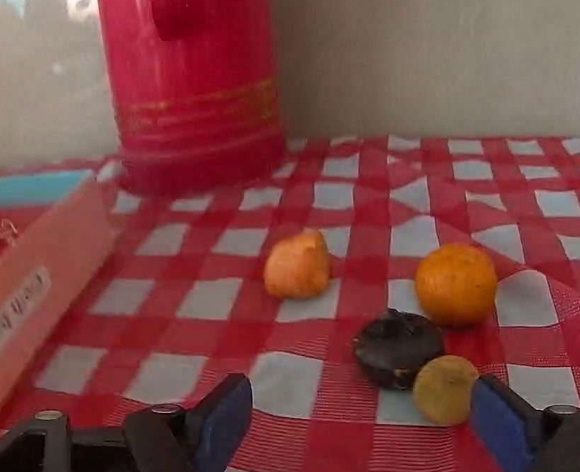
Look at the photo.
Who is nearer to the camera, the spot at (552, 464) or the spot at (122, 302)? -> The spot at (552, 464)
Who is nearer to the camera, the spot at (549, 335) or the spot at (21, 126)? -> The spot at (549, 335)
Who is nearer to the camera, the spot at (236, 305) or the spot at (409, 329)? -> The spot at (409, 329)
distance from camera to the spot at (349, 175)? Round it. -> 41 cm
